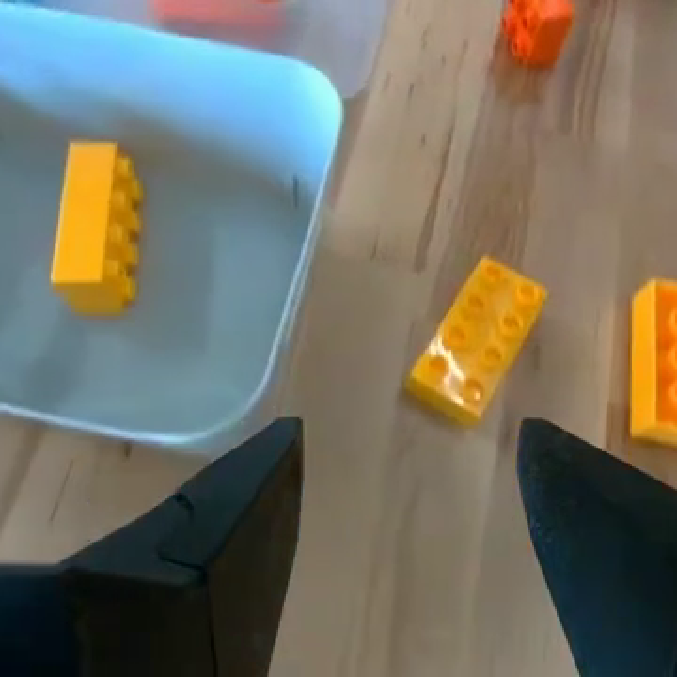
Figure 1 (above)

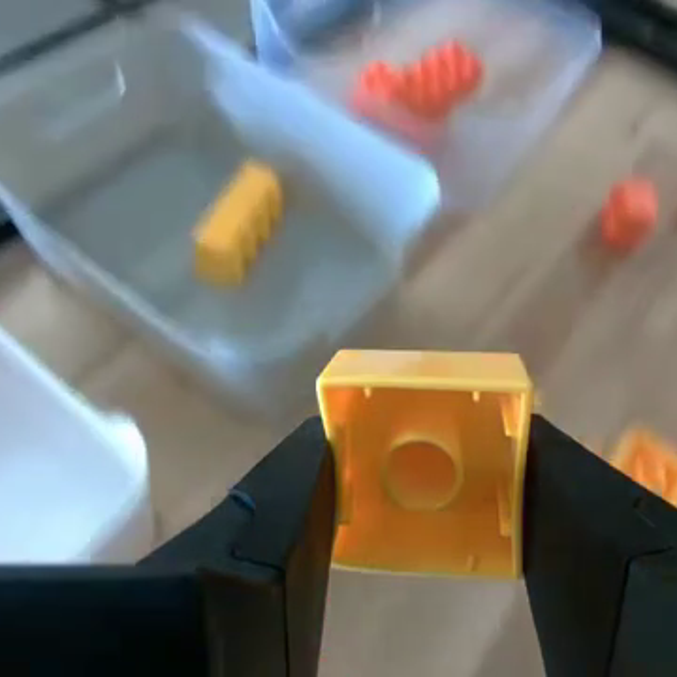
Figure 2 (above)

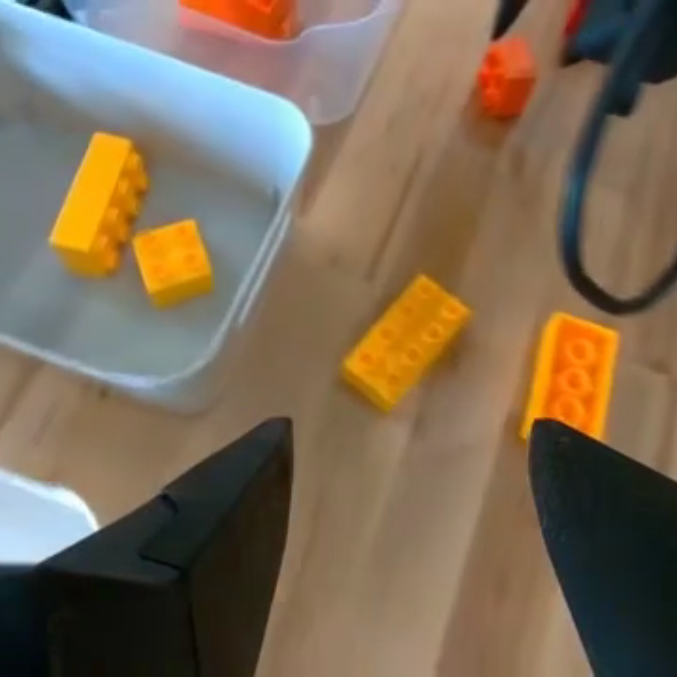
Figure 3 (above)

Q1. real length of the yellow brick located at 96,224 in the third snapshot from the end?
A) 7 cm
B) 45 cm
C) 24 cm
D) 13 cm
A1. A) 7 cm

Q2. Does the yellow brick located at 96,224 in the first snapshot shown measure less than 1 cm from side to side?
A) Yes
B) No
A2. B) No

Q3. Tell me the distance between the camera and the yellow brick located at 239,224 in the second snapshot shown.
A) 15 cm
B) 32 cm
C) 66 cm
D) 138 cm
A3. B) 32 cm

